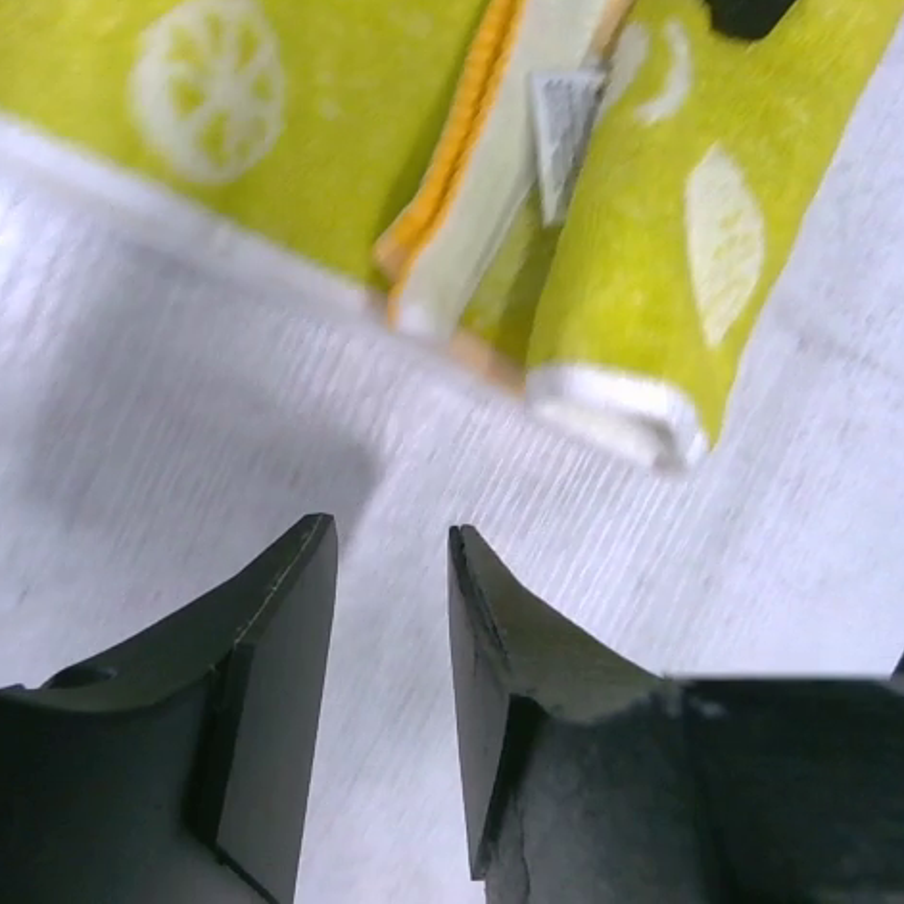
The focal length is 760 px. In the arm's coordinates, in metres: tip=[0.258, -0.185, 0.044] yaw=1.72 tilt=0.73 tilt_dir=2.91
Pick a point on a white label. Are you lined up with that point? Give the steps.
White label: pixel (565, 98)
Where the gripper would land if lowered vertically: (353, 498)
Error right in the picture ≈ 0.041 m
Error up in the picture ≈ 0.087 m
Picture right, in the arm's axes = (cos(yaw), sin(yaw)) = (cos(1.72), sin(1.72)) = (-0.149, 0.989)
Picture up, in the arm's axes = (-sin(yaw), cos(yaw)) = (-0.989, -0.149)
Move = error right * picture right + error up * picture up = 0.041 * (-0.149, 0.989) + 0.087 * (-0.989, -0.149) = (-0.092, 0.028) m
New position = tip + move = (0.258, -0.185) + (-0.092, 0.028) = (0.166, -0.157) m
Distance to move = sqrt((-0.092)^2 + 0.028^2) = 0.096 m
Lined up (within 0.02 m)? 0.096 >= 0.02, so no
